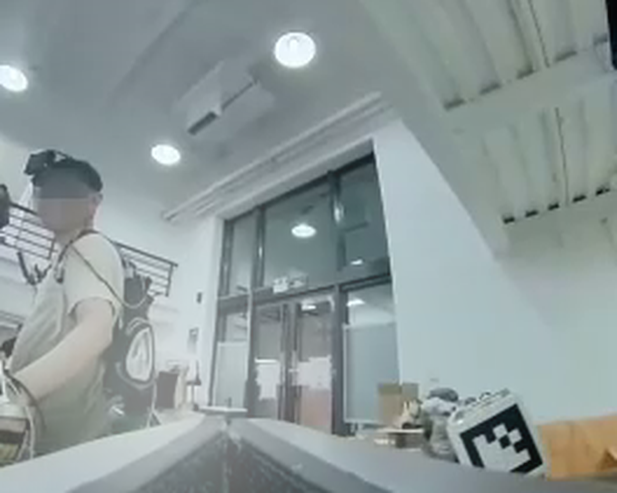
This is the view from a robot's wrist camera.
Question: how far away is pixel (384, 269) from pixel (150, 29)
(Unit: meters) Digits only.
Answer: 4.86

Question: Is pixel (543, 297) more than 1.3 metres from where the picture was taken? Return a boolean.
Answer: true

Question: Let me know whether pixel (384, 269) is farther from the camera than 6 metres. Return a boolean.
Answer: false

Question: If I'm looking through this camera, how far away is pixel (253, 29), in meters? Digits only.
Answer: 4.65

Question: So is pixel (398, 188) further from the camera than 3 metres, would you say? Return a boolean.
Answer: true

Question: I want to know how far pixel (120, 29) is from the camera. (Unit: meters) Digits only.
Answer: 4.32

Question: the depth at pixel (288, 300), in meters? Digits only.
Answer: 5.42

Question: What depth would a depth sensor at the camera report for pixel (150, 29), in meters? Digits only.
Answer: 4.45

